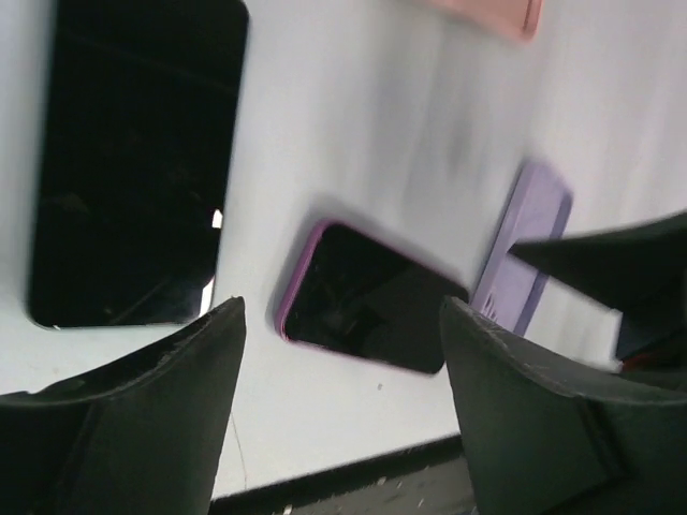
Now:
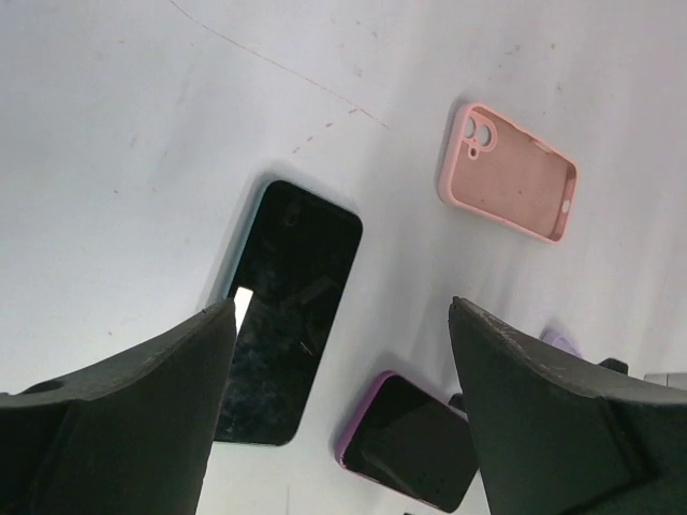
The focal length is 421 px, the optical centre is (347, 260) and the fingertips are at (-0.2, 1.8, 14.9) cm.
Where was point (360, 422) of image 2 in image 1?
[300, 284]
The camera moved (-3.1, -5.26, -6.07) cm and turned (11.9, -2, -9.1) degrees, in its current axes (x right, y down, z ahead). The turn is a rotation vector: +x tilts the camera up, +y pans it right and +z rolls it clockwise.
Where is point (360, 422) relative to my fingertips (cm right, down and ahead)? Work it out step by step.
Match in image 1: (300, 284)
Lens distortion: small
Corrected for the turn = (300, 284) rotated by (-11.9, 2, 9.1) degrees = (303, 367)
Disparity in x = 303 - 360 = -57 px
Pixels from centre = 303 - 347 = -44 px
Depth = (focal length * move right - pixels from centre * move ahead) / disparity = (421 * (-3.1) - (-44) * (-6.07)) / (-57) = (-1305.1 - 267.08) / (-57) = -1572.18 / (-57) = 27.6 cm
Right of the camera = (x - centre x) * depth / focal length = (360 - 347) * 27.6 / 421 = 0.9 cm
Down from the camera = (y - centre y) * depth / focal length = (422 - 260) * 27.6 / 421 = 10.6 cm
From the fingertips = (right, down, depth) - fingertips = (0.9, 10.6, 27.6) - (-0.2, 1.8, 14.9) = (1.1, 8.8, 12.7) cm
Between the fingers? no
